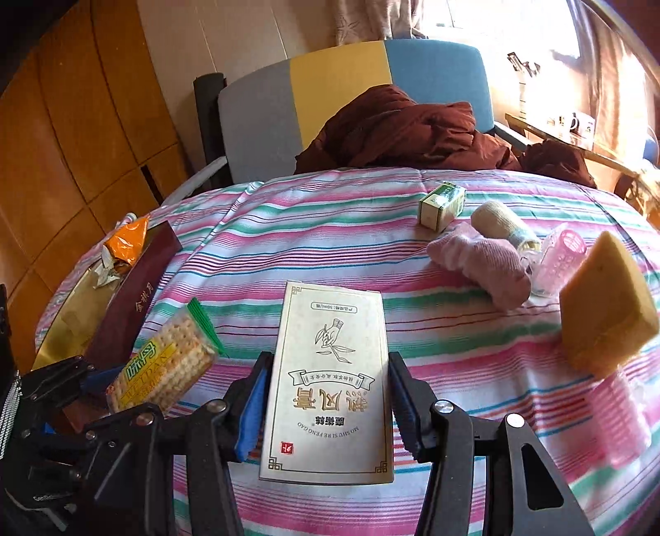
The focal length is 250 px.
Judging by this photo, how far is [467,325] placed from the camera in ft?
0.552

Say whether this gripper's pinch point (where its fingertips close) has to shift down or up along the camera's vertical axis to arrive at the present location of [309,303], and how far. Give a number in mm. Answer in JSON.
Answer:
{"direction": "up", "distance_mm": 30}

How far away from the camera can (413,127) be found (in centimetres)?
31.3

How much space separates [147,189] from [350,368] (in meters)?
1.451

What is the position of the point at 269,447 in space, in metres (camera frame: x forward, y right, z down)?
(0.084, -0.023, 0.062)

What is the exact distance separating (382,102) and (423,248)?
332mm

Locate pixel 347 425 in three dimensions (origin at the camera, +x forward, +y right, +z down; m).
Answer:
(0.091, 0.007, 0.054)

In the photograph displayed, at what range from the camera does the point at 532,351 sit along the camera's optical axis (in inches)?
5.31

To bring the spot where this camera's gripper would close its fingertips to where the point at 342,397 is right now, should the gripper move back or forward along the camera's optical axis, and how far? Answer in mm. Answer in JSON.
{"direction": "back", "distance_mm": 33}

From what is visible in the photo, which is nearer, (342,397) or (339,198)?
(342,397)

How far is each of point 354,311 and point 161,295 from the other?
0.243 m

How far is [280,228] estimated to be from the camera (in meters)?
0.313

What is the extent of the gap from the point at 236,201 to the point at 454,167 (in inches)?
15.12

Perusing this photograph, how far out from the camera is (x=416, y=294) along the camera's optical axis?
0.201 metres

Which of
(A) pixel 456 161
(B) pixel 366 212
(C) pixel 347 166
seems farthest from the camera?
(C) pixel 347 166

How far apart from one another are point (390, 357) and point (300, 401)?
0.148 ft

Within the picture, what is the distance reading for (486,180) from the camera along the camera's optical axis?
32.0 cm

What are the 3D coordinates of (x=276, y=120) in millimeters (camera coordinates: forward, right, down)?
(829, -210, -675)

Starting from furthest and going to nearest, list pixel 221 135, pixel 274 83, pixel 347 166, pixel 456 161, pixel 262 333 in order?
pixel 221 135, pixel 274 83, pixel 347 166, pixel 456 161, pixel 262 333

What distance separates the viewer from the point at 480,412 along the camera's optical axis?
12.2 cm

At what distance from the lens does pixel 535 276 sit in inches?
5.84

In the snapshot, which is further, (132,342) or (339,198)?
(339,198)

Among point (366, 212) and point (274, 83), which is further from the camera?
point (274, 83)

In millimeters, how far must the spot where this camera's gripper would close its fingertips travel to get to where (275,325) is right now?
89

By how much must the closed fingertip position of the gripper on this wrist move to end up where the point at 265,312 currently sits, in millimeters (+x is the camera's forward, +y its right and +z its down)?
(88, -57, -17)

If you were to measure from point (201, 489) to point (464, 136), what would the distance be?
0.476 meters

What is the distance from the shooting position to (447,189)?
256 mm
